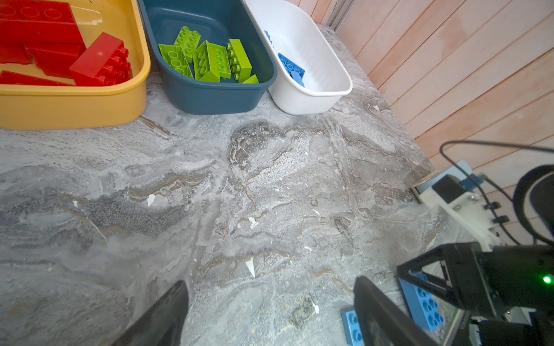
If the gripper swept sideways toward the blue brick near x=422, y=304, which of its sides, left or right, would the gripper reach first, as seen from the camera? Left.
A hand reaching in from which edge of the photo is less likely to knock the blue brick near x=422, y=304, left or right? Left.
